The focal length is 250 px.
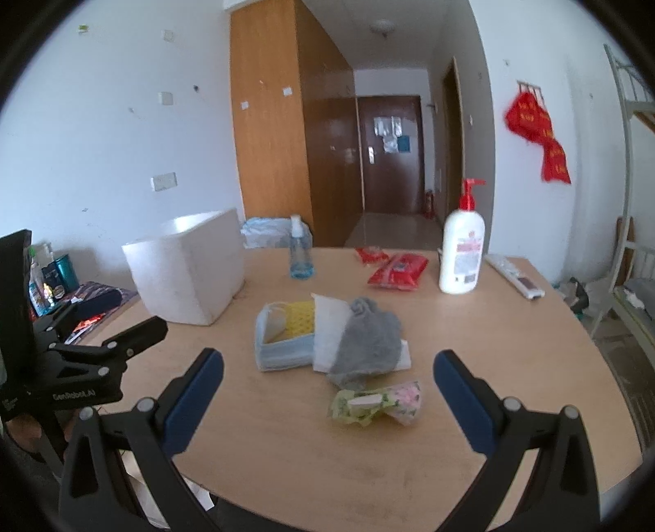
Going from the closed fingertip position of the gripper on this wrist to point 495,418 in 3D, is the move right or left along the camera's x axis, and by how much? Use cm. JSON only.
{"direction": "right", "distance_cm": 5.2}

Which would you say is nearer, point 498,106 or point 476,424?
point 476,424

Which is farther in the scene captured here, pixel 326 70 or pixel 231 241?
pixel 326 70

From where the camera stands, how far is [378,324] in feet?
1.048

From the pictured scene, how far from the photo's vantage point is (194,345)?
33.9 cm

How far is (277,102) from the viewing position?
56.70 inches

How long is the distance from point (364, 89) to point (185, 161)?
3.332 metres

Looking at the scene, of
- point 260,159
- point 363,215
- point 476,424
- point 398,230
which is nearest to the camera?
point 476,424

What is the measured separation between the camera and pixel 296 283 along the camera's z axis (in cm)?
49.6

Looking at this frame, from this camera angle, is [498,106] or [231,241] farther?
[498,106]

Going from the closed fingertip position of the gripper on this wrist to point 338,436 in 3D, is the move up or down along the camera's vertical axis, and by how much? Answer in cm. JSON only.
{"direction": "down", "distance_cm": 11.4}

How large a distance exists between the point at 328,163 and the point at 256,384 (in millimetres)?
2172

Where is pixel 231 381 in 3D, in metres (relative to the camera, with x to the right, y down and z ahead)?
(-0.120, 0.127, 0.275)

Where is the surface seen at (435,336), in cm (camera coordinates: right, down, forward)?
(14.8, 8.0, 31.7)

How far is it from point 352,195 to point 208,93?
2.257m

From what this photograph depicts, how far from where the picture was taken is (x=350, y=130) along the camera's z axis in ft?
9.621

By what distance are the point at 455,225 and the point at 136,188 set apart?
1.367 m

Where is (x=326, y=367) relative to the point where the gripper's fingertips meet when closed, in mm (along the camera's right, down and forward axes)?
(-3, 67, 151)

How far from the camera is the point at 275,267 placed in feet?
1.882

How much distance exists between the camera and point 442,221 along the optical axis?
304.3 cm

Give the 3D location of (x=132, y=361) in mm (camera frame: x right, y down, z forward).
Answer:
(-317, 134, 298)

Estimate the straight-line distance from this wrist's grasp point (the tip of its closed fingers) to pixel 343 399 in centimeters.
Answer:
11.5

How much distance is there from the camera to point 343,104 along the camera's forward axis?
2523mm

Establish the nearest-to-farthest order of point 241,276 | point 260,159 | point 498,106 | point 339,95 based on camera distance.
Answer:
point 241,276 < point 498,106 < point 260,159 < point 339,95

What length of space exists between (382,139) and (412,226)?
1525mm

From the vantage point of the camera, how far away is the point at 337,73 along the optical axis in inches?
85.82

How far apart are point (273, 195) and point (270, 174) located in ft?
0.540
